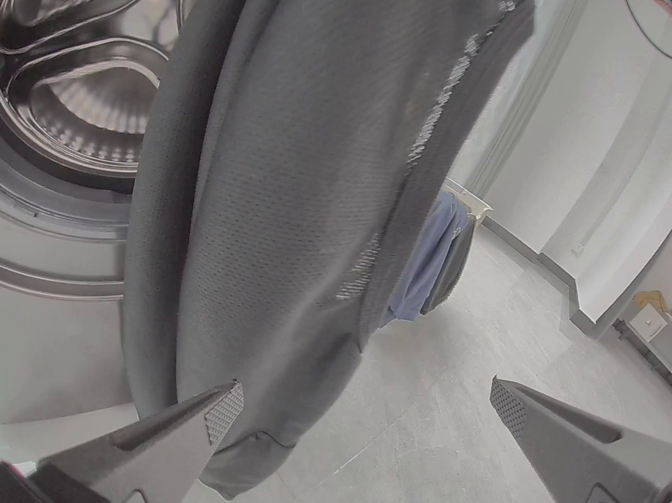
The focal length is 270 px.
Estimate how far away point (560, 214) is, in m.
1.820
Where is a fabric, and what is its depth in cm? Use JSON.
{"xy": [448, 221], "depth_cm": 52.5}
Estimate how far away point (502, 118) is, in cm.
151.9
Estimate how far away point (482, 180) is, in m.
1.955
